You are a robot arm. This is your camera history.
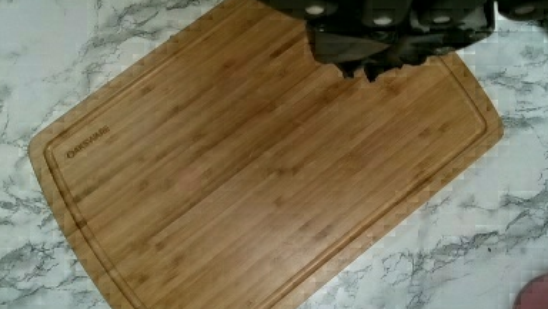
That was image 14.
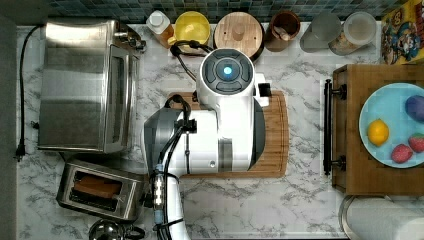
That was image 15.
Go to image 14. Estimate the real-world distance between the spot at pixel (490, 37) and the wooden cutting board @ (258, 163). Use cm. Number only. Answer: 28.4
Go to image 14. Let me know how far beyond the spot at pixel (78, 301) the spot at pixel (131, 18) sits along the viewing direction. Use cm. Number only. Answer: 6.7
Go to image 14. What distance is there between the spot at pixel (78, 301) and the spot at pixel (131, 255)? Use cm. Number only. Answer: 6.8
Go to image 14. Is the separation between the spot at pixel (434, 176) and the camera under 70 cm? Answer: Yes.
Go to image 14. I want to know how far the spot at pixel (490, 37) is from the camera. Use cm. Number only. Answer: 47.1
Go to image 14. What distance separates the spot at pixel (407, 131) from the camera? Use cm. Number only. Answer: 43.6
